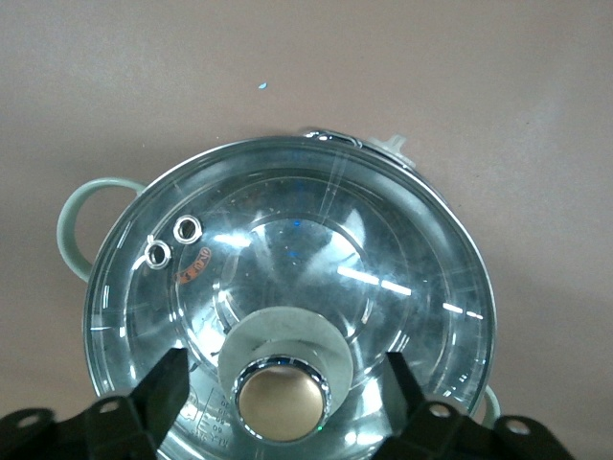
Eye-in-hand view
Operator: Give an estimate of the distance between the metallic knob @ [283, 401] and point [454, 323]. (Unit: millimetres) Roughly is fine. Just the number.
Robot: 117
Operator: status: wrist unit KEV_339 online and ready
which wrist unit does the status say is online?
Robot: KEV_339
Operator: Please report how much more distance separates the camera from point [454, 323] than from point [245, 408]. (Unit: millimetres) Roughly is fine. Just the number.
Robot: 61
Operator: Which sits further from the lens, the metallic knob @ [283, 401] or point [432, 26]?
Robot: point [432, 26]
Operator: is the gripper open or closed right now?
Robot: the gripper is open, with its two fingers apart.
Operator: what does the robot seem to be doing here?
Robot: it looks like the gripper is lining up to grab the knob on the glass lid.
Operator: Let me know the depth of point [24, 232]. (Unit: millimetres) Roughly is fine. Just the number.
Robot: 340
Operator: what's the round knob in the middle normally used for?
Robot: it's used for holding the lid so you can lift it off or put it on.
